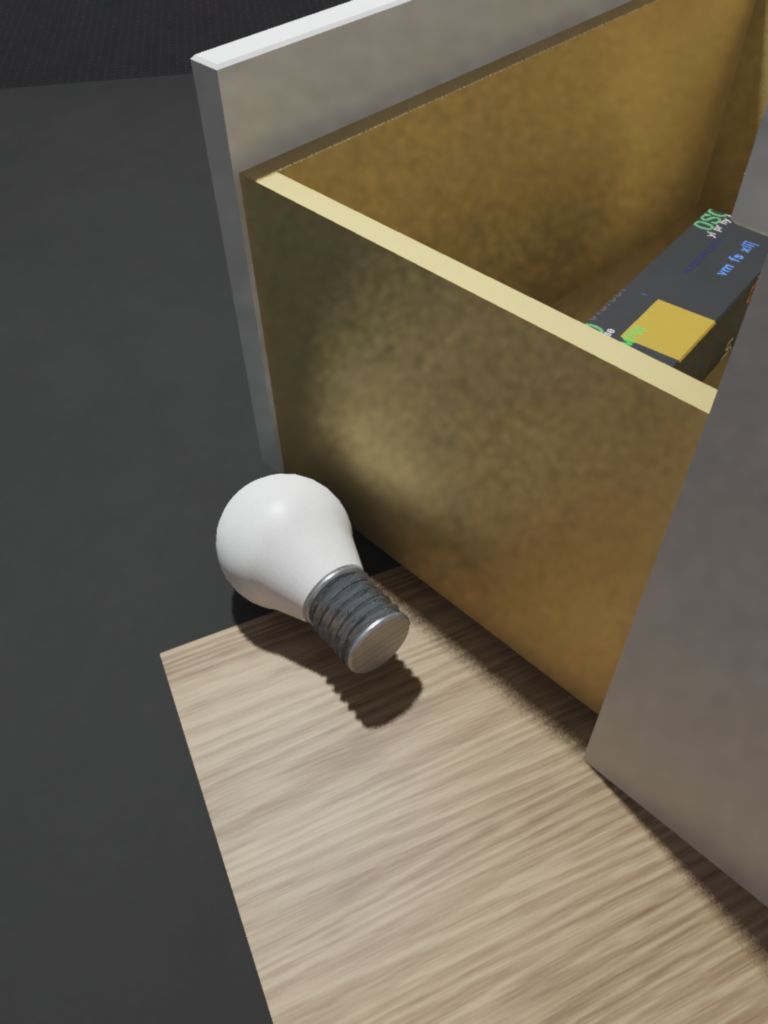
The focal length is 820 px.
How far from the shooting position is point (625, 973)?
223 millimetres

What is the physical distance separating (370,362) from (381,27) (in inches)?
4.14

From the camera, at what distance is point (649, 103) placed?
0.380 metres

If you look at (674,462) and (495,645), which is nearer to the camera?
(674,462)

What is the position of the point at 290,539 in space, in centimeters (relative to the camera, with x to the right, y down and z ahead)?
(-3.1, 0.9, 27.2)

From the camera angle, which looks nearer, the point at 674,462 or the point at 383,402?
the point at 674,462

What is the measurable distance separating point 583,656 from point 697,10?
0.301 metres

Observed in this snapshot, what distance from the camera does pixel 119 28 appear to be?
245.5 cm

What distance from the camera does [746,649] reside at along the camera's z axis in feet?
0.600

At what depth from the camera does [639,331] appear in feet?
1.097

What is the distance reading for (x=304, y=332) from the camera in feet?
0.882

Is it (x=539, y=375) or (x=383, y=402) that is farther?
(x=383, y=402)

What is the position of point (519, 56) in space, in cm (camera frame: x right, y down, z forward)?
(5.0, -16.8, 30.3)

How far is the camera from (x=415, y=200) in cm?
29.8

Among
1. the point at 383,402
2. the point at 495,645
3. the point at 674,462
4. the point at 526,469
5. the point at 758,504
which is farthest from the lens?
the point at 495,645

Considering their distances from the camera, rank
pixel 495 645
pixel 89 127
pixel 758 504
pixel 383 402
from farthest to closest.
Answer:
pixel 89 127 → pixel 495 645 → pixel 383 402 → pixel 758 504

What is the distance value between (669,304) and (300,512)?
0.611 ft

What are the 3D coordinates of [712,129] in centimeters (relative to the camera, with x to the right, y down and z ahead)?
(17.6, -20.5, 44.1)

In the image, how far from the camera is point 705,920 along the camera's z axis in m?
0.232

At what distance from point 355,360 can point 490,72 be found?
0.125 m

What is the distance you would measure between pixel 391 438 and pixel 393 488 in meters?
0.023

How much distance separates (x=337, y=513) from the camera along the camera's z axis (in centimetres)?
28.5

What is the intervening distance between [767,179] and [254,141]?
15.9cm
